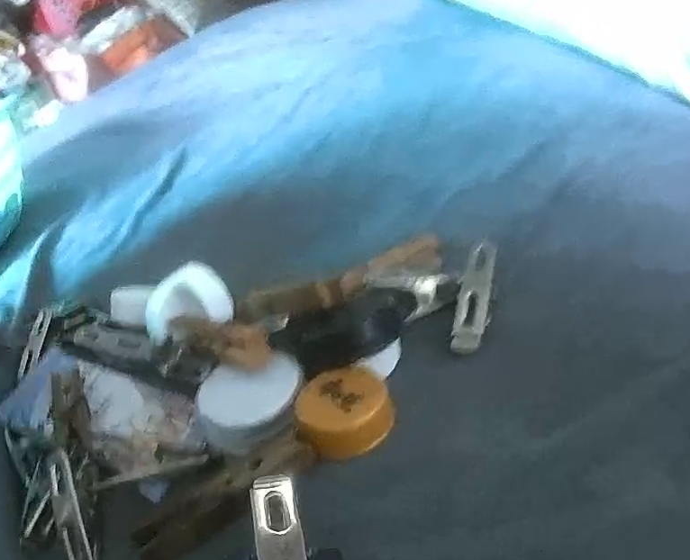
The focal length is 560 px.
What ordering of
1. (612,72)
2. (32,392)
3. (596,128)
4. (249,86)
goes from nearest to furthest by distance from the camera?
(32,392)
(596,128)
(612,72)
(249,86)

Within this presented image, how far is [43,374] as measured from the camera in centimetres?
22.6

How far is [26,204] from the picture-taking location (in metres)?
0.494

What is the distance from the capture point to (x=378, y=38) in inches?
26.14

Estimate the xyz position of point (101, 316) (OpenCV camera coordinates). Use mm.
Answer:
(-116, 14, 249)

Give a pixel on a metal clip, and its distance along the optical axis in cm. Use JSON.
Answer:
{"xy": [279, 552], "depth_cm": 10.2}

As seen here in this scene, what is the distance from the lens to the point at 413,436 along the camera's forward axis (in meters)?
0.167

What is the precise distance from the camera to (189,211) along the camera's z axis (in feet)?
1.175

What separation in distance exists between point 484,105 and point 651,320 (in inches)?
9.90

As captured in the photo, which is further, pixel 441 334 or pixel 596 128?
pixel 596 128

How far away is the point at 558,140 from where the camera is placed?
32.1cm

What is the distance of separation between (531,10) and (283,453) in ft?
1.844

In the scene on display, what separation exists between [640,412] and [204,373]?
0.501 ft

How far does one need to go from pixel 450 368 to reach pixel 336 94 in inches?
14.49

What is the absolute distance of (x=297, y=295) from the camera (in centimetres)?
21.4

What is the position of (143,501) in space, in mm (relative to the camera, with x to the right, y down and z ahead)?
(-67, 72, 164)

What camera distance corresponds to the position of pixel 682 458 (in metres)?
0.136

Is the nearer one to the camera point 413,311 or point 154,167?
point 413,311
